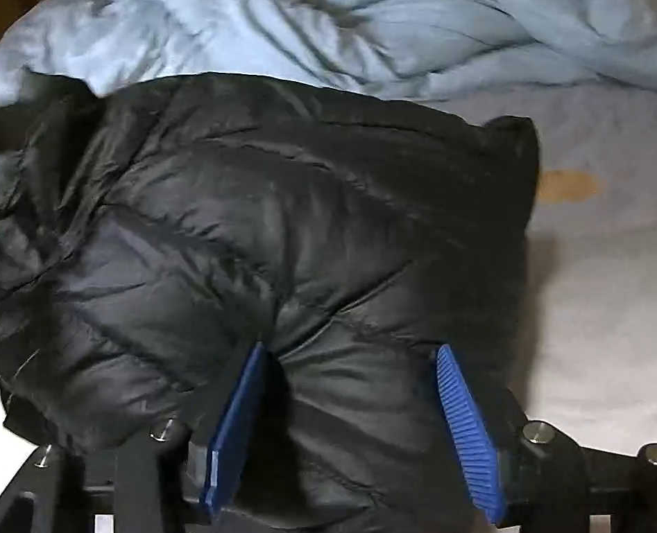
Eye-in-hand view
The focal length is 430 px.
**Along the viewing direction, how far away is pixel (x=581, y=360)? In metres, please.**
0.209 m

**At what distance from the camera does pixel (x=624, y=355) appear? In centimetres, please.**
20.0 cm

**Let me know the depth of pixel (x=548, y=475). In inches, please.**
2.4 in

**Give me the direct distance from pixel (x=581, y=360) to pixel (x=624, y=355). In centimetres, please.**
2.8 cm

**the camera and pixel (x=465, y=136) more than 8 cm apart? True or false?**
True

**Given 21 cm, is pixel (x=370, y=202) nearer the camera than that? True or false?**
True

